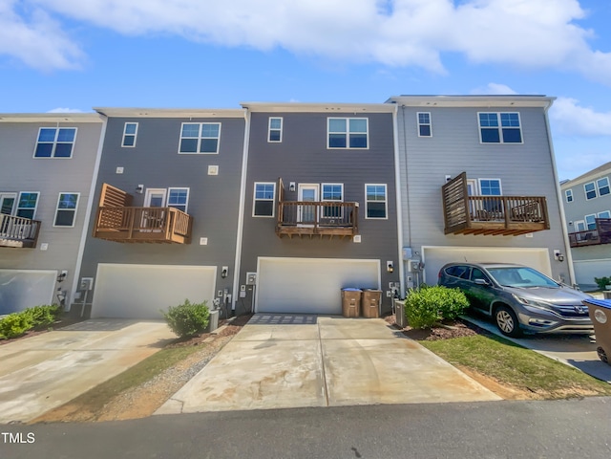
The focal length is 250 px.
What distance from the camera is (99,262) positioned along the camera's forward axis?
1031 centimetres

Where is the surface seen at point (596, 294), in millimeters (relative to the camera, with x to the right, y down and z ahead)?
(11555, 2562, 9922)

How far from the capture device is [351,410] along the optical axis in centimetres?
320

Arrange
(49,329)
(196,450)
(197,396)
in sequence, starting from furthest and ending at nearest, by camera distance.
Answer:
1. (49,329)
2. (197,396)
3. (196,450)

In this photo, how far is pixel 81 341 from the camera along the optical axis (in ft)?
23.3

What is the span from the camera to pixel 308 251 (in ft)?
33.9

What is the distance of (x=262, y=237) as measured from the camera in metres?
10.5

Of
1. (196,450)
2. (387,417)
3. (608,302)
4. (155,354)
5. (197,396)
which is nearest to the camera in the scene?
(196,450)

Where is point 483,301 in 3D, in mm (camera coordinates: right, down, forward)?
(4748, 1922, 6656)

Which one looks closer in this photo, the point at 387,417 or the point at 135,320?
the point at 387,417

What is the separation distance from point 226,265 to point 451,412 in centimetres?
881

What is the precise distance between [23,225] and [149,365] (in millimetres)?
10234

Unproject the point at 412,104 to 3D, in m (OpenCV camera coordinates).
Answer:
(4.96, -5.75, 11.52)

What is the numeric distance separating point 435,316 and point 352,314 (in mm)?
3439

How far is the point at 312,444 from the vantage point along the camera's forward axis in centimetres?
261

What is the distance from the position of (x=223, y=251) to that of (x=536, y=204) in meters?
12.0

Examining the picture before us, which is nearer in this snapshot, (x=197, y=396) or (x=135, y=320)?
(x=197, y=396)

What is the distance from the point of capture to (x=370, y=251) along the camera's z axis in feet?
33.9

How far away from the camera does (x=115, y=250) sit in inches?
408

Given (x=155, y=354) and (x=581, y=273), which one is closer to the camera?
(x=155, y=354)

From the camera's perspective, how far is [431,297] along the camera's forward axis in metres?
6.63

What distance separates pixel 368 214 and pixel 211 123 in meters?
8.35

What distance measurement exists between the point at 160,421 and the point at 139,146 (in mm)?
11897
